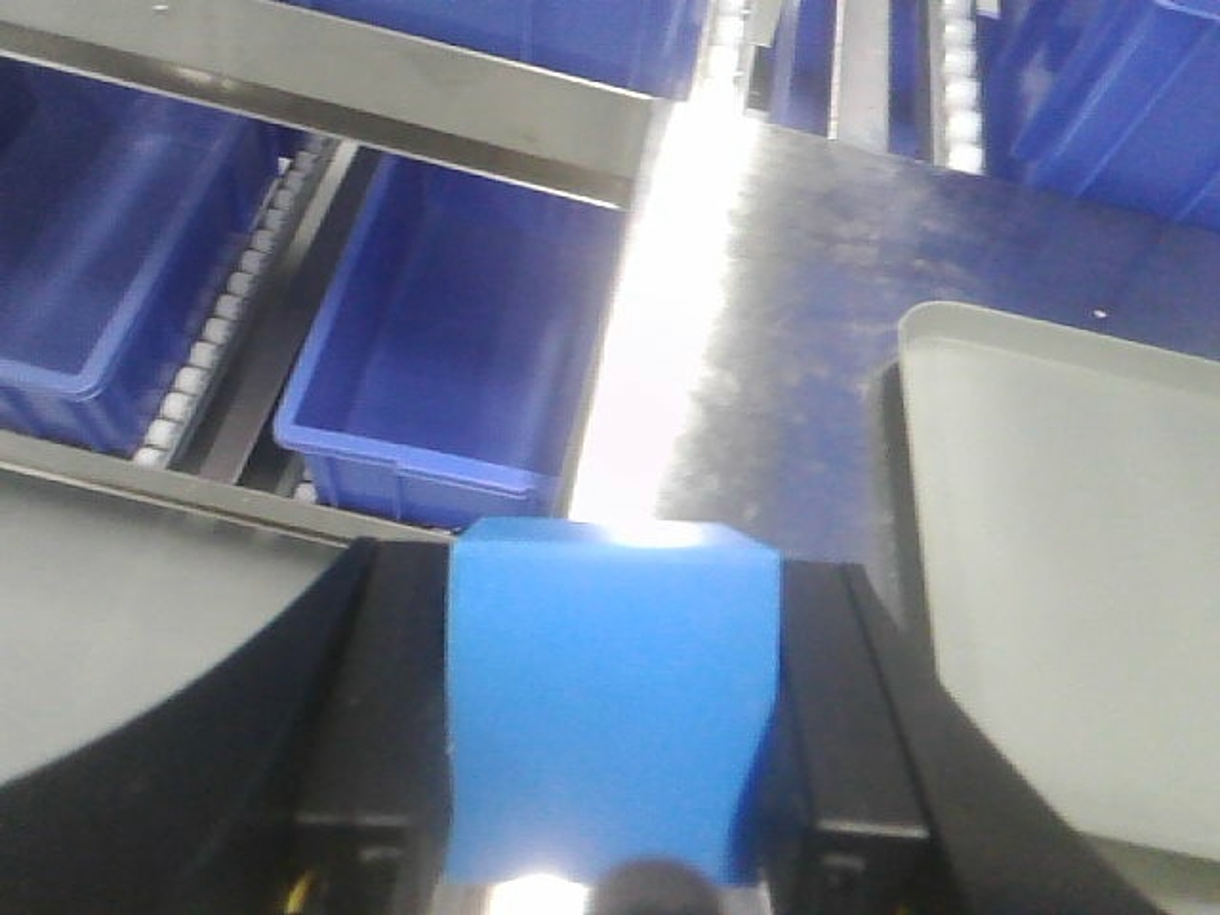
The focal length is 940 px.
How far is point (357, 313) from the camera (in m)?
0.987
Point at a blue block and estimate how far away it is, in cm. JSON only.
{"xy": [616, 652], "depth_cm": 9.4}
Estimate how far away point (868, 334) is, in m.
0.453
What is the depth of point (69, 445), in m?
0.952
